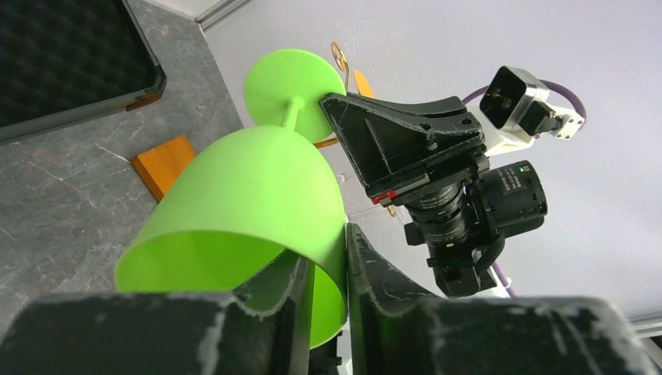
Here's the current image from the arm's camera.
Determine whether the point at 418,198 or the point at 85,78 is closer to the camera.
the point at 418,198

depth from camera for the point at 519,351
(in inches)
1.2in

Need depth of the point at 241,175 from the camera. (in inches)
4.7in

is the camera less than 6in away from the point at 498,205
no

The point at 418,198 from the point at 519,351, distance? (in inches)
9.9in

